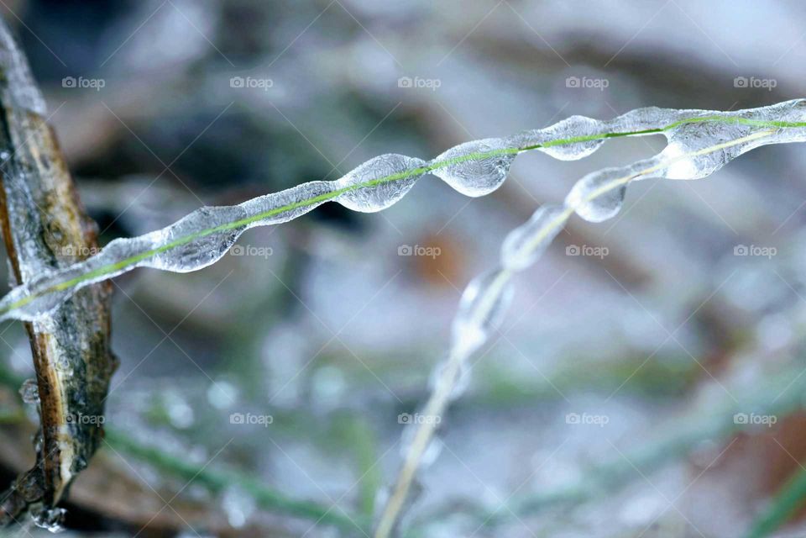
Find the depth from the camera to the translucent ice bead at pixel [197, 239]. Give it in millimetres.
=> 100 mm, roughly.
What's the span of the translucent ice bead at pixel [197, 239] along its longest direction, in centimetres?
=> Best guess, 1.0 cm.
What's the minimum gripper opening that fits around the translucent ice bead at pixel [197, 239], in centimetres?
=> I'd estimate 0.5 cm.
